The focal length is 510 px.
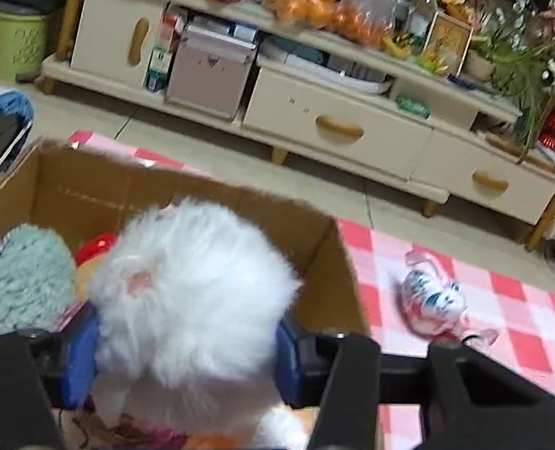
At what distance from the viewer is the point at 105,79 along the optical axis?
4.445ft

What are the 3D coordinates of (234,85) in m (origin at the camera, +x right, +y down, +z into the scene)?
(-0.111, -0.373, 1.337)

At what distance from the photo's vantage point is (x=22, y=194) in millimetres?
287

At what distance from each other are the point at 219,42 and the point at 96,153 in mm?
1061

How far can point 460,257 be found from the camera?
4.764 feet

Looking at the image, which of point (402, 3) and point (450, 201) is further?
point (450, 201)

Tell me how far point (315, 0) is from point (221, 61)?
30.3 centimetres

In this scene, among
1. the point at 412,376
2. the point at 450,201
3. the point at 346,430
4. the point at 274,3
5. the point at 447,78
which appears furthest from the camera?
the point at 450,201

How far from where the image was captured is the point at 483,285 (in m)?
0.540

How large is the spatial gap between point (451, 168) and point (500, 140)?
19.2 centimetres

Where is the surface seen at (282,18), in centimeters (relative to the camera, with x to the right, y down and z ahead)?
(2.6, -52.4, 123.6)

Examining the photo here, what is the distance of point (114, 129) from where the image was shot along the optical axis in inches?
53.19

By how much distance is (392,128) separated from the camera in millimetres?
1411

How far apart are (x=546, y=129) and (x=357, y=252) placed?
144.0 centimetres

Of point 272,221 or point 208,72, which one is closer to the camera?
point 272,221

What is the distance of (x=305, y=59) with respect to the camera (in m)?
1.395

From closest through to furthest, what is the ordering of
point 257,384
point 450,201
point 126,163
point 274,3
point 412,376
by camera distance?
point 412,376, point 257,384, point 126,163, point 274,3, point 450,201

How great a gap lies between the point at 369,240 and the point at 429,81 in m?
0.952

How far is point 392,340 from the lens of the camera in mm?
415

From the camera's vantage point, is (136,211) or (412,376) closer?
(412,376)

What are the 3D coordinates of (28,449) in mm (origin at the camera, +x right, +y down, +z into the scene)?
(-33, 32, 60)

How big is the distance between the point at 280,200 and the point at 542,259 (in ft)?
5.303

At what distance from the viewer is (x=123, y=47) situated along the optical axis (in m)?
1.308
